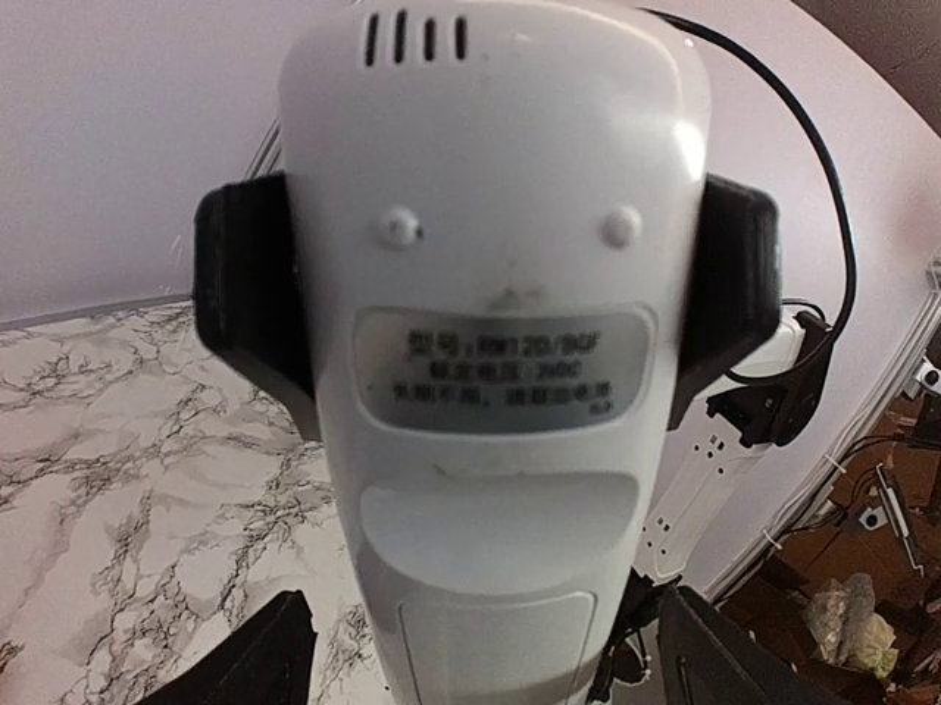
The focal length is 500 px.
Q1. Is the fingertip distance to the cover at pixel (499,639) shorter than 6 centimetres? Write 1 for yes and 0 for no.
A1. 1

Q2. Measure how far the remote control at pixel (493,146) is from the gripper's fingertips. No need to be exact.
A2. Roughly 9 centimetres.

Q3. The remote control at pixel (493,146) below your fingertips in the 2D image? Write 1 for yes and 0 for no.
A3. 0.

